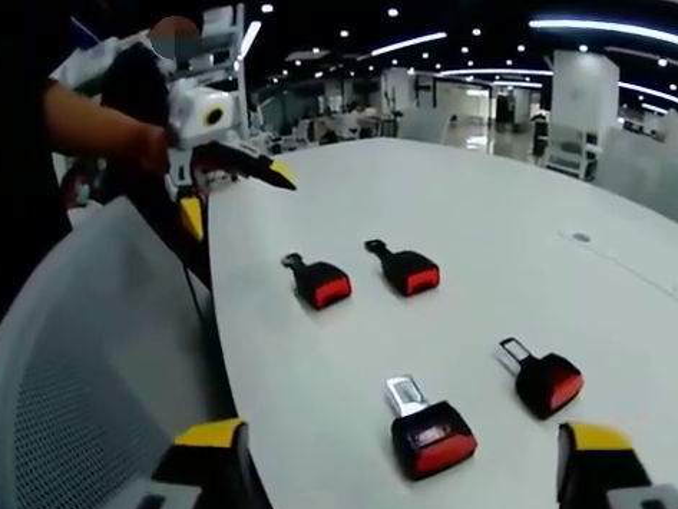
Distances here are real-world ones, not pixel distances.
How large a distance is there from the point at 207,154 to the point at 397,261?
28.5 cm

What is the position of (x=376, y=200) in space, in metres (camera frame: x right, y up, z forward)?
(0.082, 0.124, 0.678)

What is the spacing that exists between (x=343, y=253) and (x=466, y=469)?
351 millimetres

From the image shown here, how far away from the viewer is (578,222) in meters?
0.514

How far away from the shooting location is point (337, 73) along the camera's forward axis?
5.529 m

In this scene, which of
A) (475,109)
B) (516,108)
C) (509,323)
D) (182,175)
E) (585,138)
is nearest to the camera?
(509,323)

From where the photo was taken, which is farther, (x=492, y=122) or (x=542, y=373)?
(x=492, y=122)

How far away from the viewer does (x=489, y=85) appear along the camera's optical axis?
193.22 inches

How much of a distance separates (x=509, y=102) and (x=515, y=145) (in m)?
1.122

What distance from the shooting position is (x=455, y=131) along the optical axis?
5325 millimetres

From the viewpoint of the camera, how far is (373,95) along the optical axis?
18.882 feet

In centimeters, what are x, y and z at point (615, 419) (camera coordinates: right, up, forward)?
(23.4, -13.6, 14.8)

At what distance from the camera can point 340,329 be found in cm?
31.4

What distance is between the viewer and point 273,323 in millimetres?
336

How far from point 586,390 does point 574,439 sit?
0.630 feet

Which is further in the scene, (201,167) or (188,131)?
(201,167)

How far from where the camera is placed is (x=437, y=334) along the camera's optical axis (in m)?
0.285

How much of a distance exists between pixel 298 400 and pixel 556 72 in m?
5.625

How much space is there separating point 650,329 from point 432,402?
31.7 cm

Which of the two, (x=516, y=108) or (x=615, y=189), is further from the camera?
(x=516, y=108)

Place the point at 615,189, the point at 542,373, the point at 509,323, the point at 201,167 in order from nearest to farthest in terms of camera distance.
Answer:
the point at 542,373 → the point at 509,323 → the point at 201,167 → the point at 615,189

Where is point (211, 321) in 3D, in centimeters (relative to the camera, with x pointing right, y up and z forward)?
(-17.2, -8.3, 37.3)

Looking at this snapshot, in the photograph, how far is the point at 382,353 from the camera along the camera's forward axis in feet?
0.901
